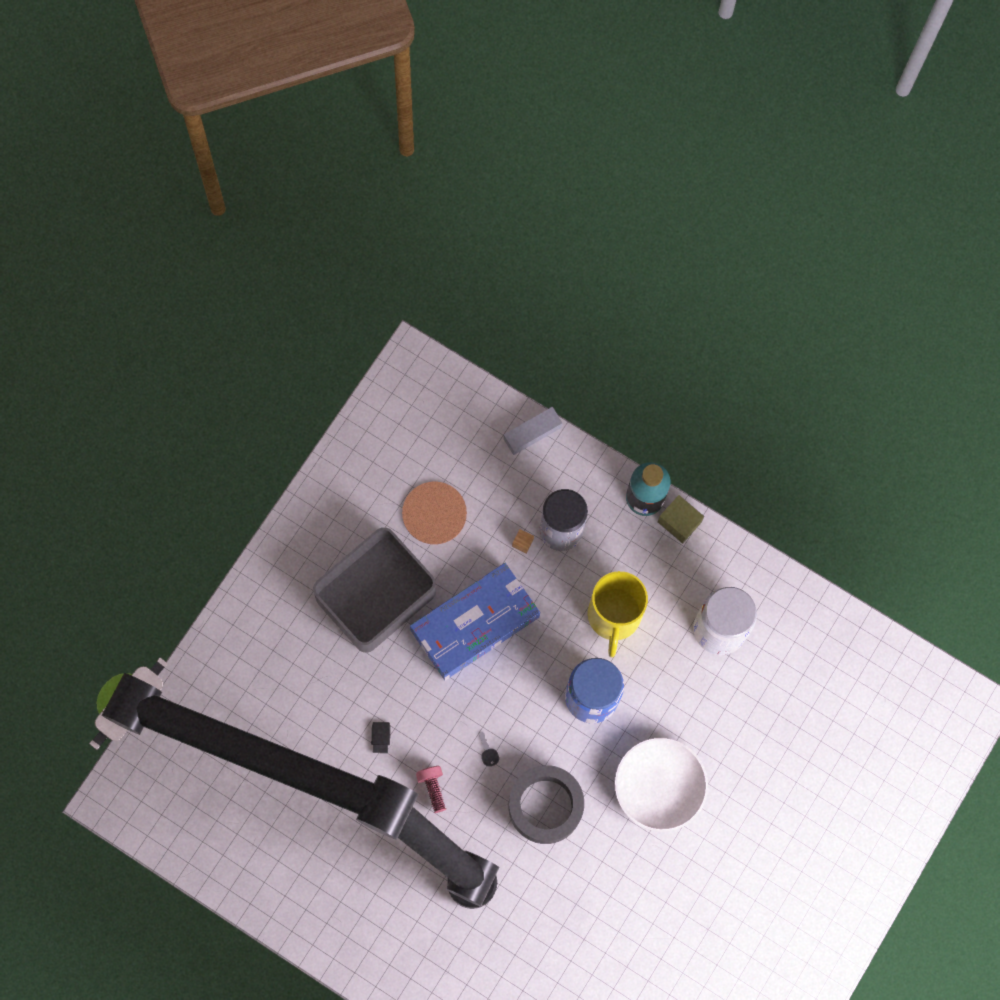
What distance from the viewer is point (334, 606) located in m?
3.04

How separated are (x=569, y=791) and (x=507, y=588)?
0.31 m

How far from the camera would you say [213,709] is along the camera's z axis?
3002mm

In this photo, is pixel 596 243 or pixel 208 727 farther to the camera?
pixel 596 243

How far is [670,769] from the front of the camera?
2.99m

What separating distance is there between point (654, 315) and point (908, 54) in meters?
0.75

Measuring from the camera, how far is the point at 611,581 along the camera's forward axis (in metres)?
3.00

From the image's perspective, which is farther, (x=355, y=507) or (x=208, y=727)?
(x=355, y=507)

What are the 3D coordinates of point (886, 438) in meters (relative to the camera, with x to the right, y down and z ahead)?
(0.721, -0.115, 3.792)

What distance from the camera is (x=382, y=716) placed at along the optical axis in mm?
3005

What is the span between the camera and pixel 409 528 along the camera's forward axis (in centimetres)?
307.6

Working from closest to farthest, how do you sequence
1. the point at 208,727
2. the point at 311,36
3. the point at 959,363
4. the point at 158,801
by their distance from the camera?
1. the point at 208,727
2. the point at 158,801
3. the point at 311,36
4. the point at 959,363

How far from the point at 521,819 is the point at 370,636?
357 millimetres

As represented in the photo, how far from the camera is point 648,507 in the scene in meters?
3.04

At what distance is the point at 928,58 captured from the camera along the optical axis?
3998 millimetres

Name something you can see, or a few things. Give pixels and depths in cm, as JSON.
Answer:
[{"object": "block", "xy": [680, 519], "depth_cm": 305.4}, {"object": "plug", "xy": [380, 737], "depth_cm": 298.8}]

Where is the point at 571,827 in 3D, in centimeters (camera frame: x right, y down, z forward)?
(10.3, 47.0, 292.1)

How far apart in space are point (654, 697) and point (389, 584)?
1.412ft
